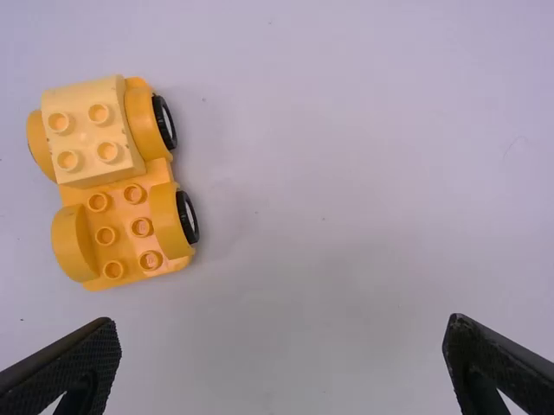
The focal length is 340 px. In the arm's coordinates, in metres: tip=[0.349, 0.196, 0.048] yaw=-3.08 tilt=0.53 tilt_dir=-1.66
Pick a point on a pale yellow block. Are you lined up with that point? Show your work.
Pale yellow block: at (91, 143)
Going straight down, the gripper lands at: (267, 288)
Offset right in the image ≈ -0.074 m
Offset up in the image ≈ 0.067 m
Image right, in the arm's axes = (cos(yaw), sin(yaw)) = (cos(-3.08), sin(-3.08)) = (-0.998, -0.062)
Image up, in the arm's axes = (-sin(yaw), cos(yaw)) = (0.062, -0.998)
Move = offset right × image right + offset up × image up = -0.074 × (-0.998, -0.062) + 0.067 × (0.062, -0.998) = (0.078, -0.062) m
Target = tip + move = (0.349, 0.196) + (0.078, -0.062) = (0.427, 0.134) m
Length of the move = √(0.078² + (-0.062)²) = 0.100 m
Lined up (within 0.02 m)? 0.100 ≥ 0.02, so no
